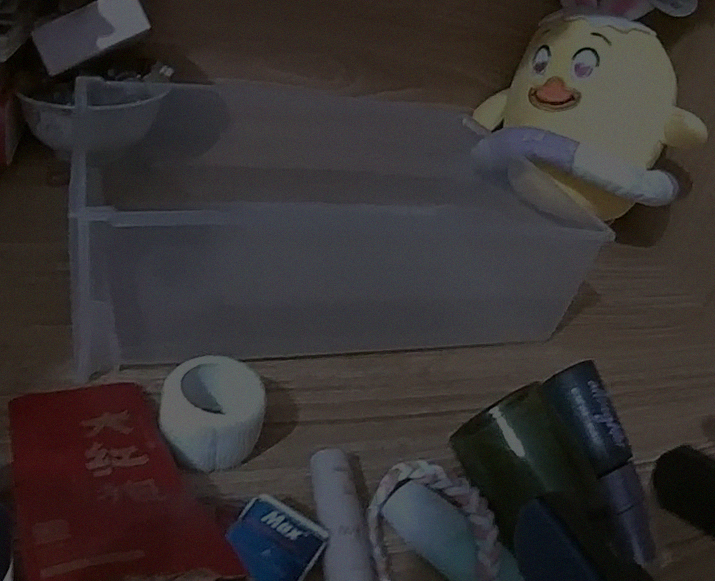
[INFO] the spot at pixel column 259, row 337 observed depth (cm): 25.7
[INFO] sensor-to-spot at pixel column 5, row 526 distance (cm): 9.0
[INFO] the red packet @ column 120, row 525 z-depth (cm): 14.8
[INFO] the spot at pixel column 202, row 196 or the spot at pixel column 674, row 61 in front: spot at pixel column 202, row 196
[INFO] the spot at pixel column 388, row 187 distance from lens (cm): 42.3
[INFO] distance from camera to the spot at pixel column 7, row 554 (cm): 8.9
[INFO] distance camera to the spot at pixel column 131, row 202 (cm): 35.2
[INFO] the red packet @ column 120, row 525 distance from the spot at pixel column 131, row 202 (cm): 24.7
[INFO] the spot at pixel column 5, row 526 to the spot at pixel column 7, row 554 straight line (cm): 0.6
